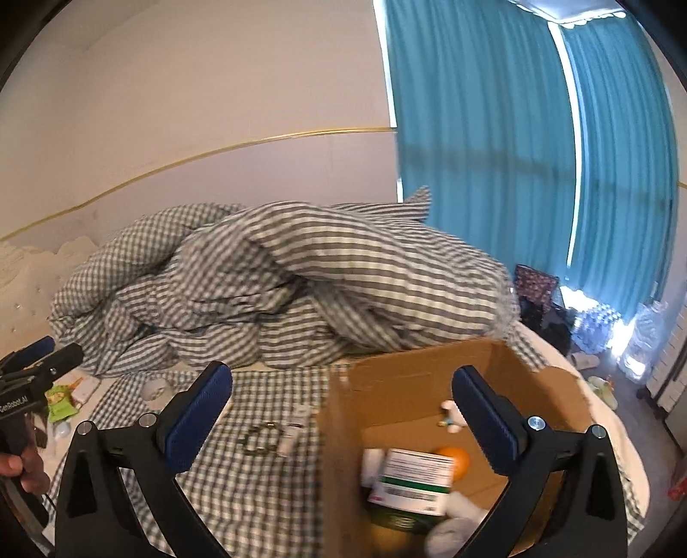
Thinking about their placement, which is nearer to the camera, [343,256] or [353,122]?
[343,256]

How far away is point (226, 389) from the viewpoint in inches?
3.95

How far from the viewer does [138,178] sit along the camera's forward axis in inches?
43.77

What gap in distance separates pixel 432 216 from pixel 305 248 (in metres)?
1.226

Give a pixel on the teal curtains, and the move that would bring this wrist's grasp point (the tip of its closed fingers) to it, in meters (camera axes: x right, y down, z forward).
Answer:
(494, 150), offset (0.936, -0.889, 1.159)

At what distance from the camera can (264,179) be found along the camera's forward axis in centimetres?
123.0

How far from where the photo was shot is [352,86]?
105.5 cm

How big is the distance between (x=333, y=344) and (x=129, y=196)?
1557 mm

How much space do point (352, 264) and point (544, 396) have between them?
316 mm

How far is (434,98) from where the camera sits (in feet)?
3.732

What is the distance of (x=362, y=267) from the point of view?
373 mm

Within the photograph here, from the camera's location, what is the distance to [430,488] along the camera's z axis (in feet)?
0.682

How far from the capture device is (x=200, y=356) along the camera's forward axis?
0.554 metres

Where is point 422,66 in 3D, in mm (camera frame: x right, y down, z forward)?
(441, -1239, 1043)

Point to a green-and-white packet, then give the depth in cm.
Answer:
(414, 483), 21.8 cm

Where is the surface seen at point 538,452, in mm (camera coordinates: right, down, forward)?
(57, 48, 50)

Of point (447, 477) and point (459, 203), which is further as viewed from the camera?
point (459, 203)

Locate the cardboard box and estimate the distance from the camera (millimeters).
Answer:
(344,429), 274 millimeters

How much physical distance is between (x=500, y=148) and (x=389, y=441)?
170.8 cm

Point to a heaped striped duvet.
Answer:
(301,279)
